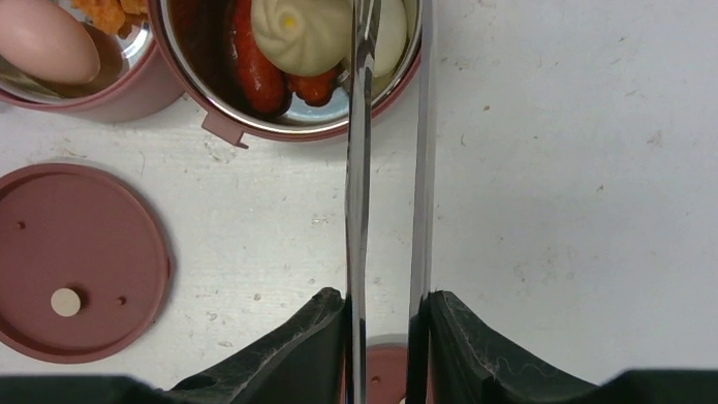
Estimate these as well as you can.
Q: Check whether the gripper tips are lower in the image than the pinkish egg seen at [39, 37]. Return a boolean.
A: True
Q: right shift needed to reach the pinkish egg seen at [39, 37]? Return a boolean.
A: False
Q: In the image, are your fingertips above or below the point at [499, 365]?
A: Above
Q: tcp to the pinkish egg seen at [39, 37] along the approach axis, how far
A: About 181 millimeters
